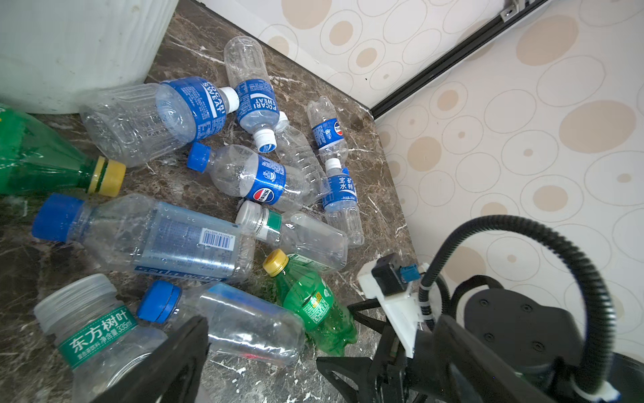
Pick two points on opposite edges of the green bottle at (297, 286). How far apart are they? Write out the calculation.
Real span: about 15.3 cm
Edges: (270, 254), (346, 344)
Apparent span = sqrt((346 - 270)^2 + (344 - 254)^2) = 118 px
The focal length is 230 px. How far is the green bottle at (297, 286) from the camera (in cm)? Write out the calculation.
Distance from the camera = focal length * real span / apparent span = 230 * 15.3 / 118 = 29.8 cm
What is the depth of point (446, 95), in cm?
67.8
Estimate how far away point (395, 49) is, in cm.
61.0
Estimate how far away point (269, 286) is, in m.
0.305
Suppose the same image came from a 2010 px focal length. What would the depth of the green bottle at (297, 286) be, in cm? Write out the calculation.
Distance from the camera = focal length * real span / apparent span = 2010 * 15.3 / 118 = 260.6 cm
